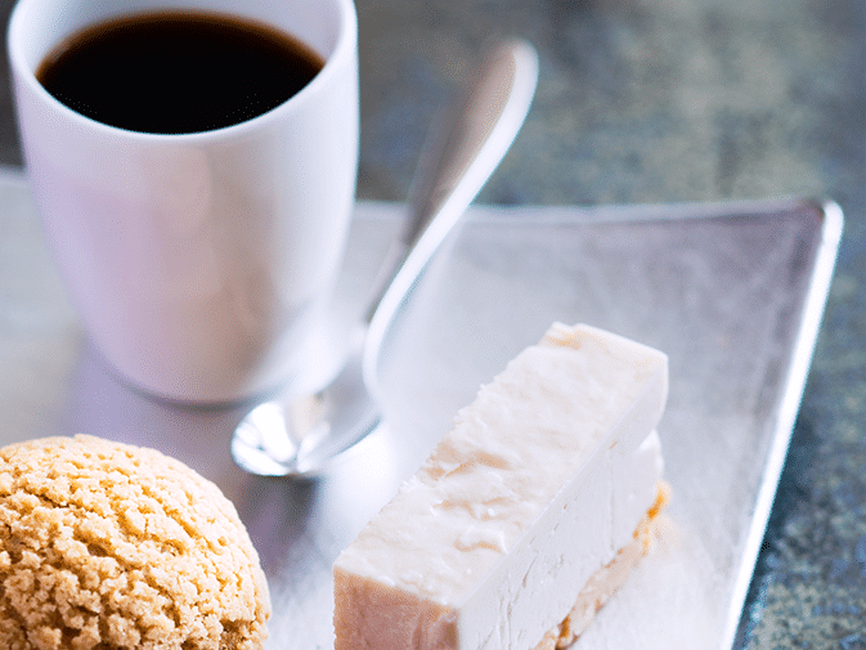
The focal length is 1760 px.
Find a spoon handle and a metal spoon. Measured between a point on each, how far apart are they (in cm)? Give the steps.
Spoon handle: at (454, 174), depth: about 33.7 cm
Metal spoon: at (423, 233), depth: about 33.1 cm
Gap in the image plane: about 1.3 cm
Depth gap = 33.7 - 33.1 = 0.6 cm
Straight-line distance = sqrt(gap in the image plane^2 + depth gap^2) = sqrt(1.3^2 + 0.6^2) = 1.4 cm
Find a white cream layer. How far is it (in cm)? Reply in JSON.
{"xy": [503, 524], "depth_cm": 25.4}
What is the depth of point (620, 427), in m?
0.268
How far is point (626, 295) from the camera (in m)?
0.336
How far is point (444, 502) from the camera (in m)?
0.258
